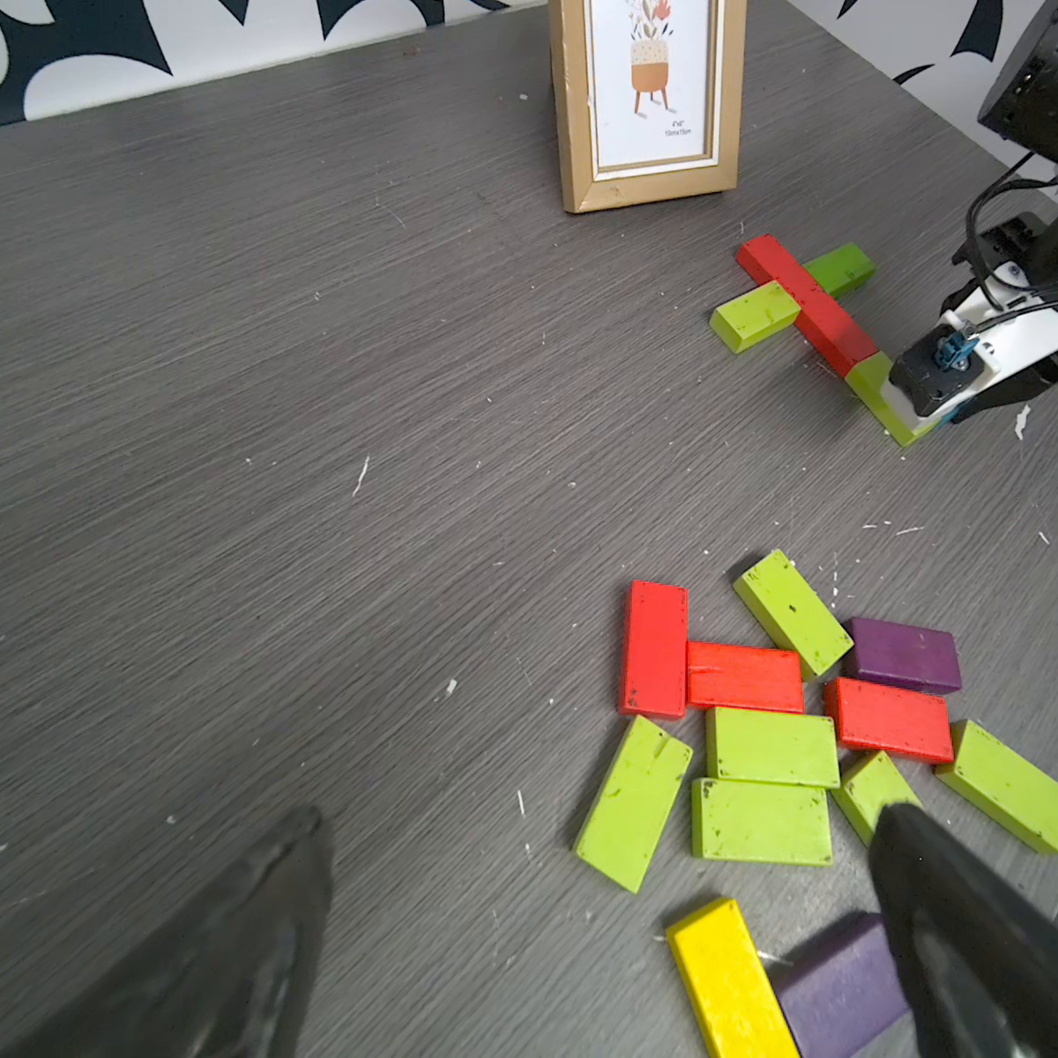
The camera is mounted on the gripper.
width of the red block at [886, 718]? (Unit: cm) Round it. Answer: 3 cm
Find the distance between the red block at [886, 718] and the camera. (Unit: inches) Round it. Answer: 11 in
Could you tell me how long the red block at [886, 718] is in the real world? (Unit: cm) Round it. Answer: 6 cm
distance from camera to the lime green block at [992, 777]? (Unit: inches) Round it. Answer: 11 in
